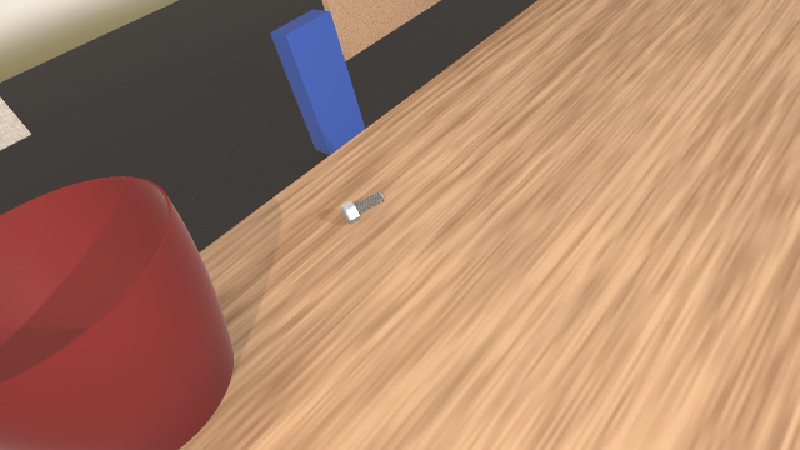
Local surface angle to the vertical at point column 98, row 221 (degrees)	5 deg
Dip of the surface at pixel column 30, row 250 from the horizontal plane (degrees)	85 deg
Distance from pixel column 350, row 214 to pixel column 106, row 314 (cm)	17 cm
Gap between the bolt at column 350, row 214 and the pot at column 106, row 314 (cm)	10 cm
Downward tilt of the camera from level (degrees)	42 deg
